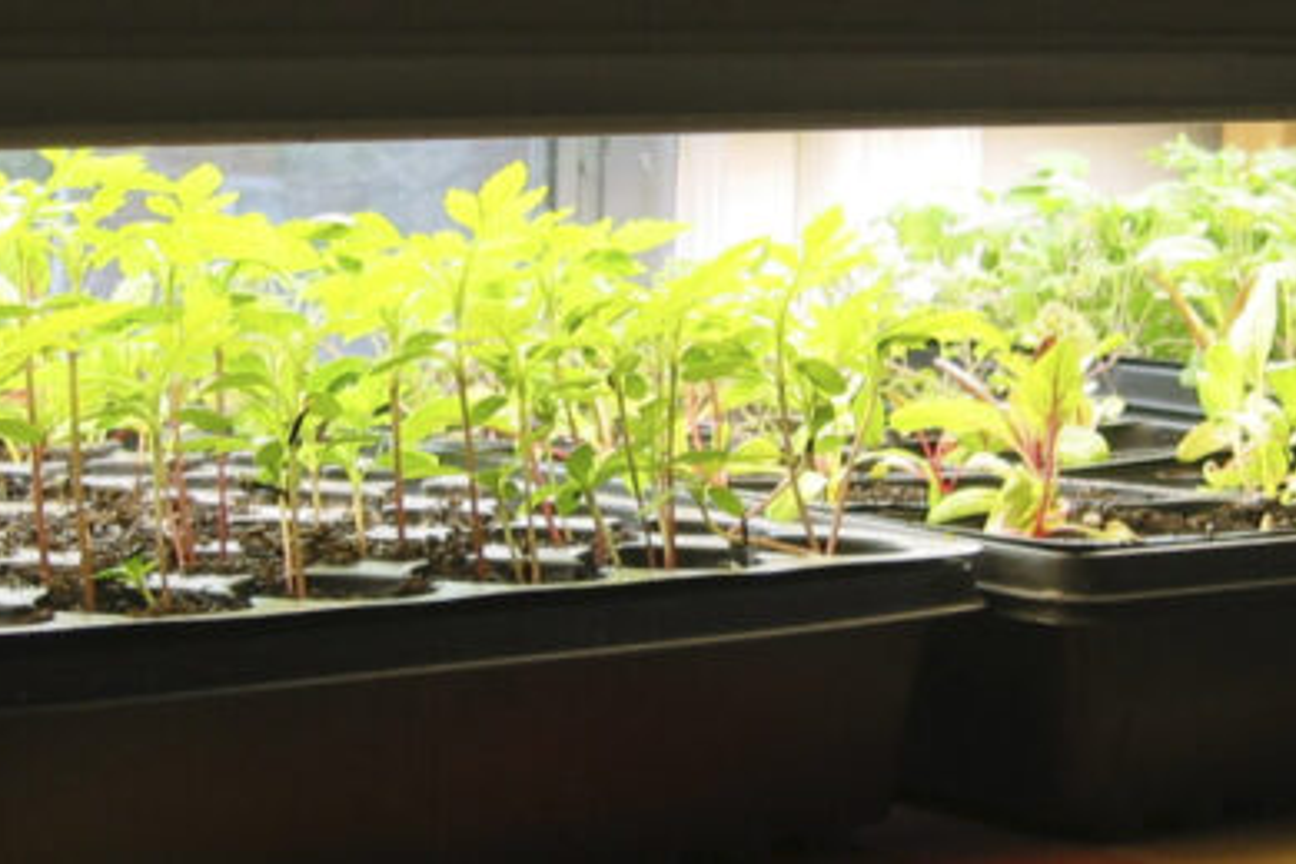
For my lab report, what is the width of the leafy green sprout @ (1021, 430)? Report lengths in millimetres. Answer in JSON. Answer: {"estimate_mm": 59}
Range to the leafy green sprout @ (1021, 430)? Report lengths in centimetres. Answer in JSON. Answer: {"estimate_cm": 129.6}
